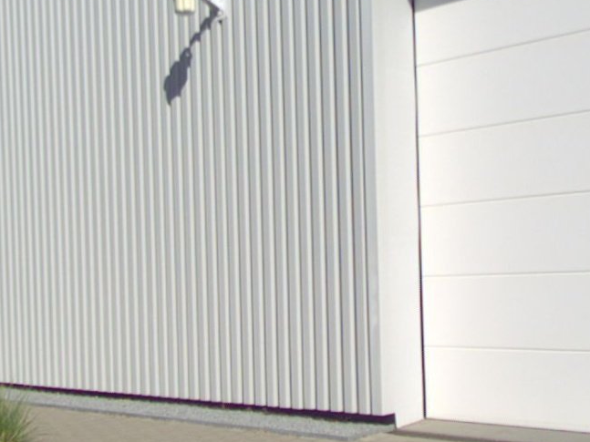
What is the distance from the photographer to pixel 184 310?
29.9 feet

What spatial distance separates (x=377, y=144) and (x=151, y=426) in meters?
3.26

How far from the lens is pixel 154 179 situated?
31.0 ft

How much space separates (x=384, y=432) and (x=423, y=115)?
2721 millimetres

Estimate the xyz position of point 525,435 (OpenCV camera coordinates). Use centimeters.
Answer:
(187, 170, 745)

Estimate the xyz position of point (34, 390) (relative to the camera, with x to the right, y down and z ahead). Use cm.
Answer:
(-324, 204, 1100)

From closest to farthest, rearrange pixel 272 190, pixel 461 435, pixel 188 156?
pixel 461 435 < pixel 272 190 < pixel 188 156

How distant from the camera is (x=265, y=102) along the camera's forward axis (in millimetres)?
8517

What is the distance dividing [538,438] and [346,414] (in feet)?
5.39

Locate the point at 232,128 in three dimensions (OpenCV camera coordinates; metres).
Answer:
(-0.61, -0.86, 8.76)

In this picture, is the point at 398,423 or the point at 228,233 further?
the point at 228,233

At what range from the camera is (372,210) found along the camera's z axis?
770 cm

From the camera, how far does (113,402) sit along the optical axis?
32.3 ft

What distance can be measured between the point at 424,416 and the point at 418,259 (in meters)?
1.35

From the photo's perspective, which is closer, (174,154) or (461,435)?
(461,435)

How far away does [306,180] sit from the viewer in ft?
26.8

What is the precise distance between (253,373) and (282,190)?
1.70 m

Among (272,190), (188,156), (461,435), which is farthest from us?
(188,156)

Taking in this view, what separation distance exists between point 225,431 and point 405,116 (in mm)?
3115

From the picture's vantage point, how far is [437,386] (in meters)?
8.05

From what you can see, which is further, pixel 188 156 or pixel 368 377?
pixel 188 156

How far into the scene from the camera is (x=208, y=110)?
8.97m

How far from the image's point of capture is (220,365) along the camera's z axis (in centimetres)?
879
